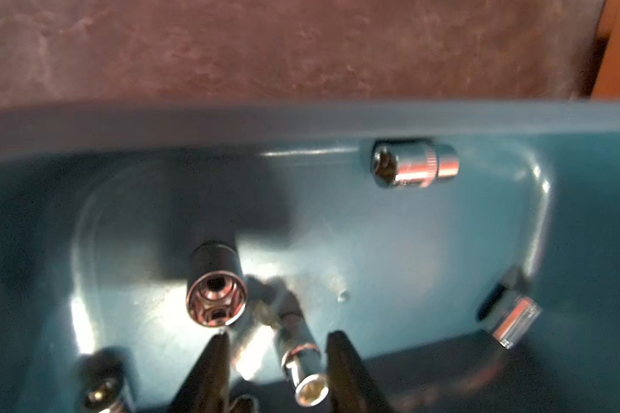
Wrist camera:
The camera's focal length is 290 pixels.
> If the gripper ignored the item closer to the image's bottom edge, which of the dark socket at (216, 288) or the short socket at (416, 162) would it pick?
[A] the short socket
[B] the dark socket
A
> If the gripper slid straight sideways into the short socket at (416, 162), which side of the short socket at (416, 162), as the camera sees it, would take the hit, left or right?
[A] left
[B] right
A
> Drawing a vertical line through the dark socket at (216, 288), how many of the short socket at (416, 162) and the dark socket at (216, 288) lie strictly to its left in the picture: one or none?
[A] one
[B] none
B
